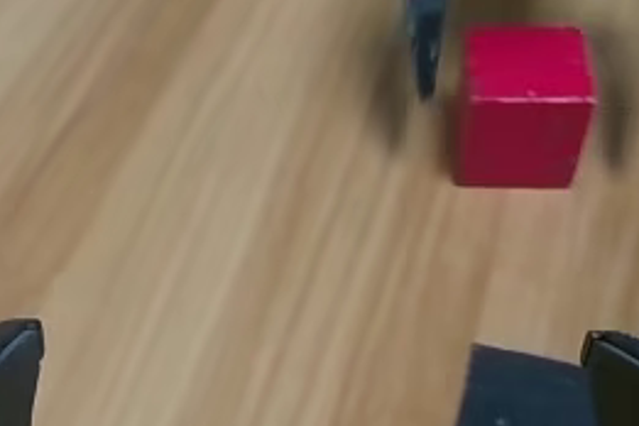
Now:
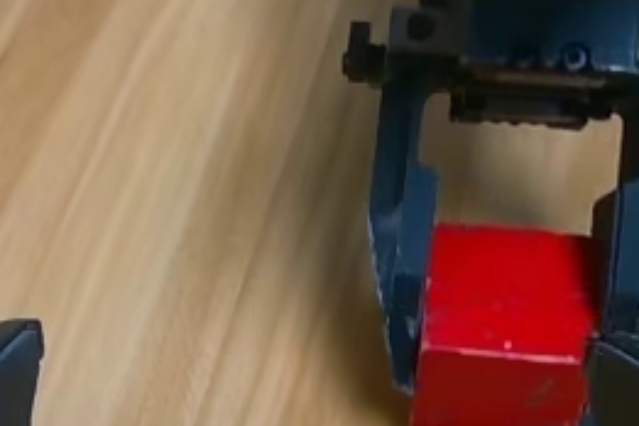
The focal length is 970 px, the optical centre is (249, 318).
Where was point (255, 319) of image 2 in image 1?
[305, 342]
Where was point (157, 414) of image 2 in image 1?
[213, 425]
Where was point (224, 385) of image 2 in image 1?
[274, 400]
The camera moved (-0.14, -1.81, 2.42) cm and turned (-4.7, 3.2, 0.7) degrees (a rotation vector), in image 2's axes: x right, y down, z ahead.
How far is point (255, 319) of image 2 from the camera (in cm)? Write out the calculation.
Match in image 1: (305, 342)
Lens distortion: small
Corrected for the turn = (305, 342) rotated by (4.7, -3.2, -0.7) degrees = (251, 262)
Shift in y = 262 - 319 = -57 px
Pixels from centre = 262 - 318 = -56 px
Depth = (focal length * move down - pixels from centre * move ahead) / shift = (970 * (-1.81) - (-56) * 2.42) / (-57) = (-1755.7 - (-135.52)) / (-57) = -1620.18 / (-57) = 28.4 cm
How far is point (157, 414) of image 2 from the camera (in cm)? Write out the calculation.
Match in image 1: (213, 425)
Lens distortion: small
Corrected for the turn = (213, 425) rotated by (4.7, -3.2, -0.7) degrees = (160, 346)
Shift in y = 346 - 414 = -68 px
Pixels from centre = 346 - 318 = 28 px
Depth = (focal length * move down - pixels from centre * move ahead) / shift = (970 * (-1.81) - 28 * 2.42) / (-68) = (-1755.7 - 67.76) / (-68) = -1823.46 / (-68) = 26.8 cm
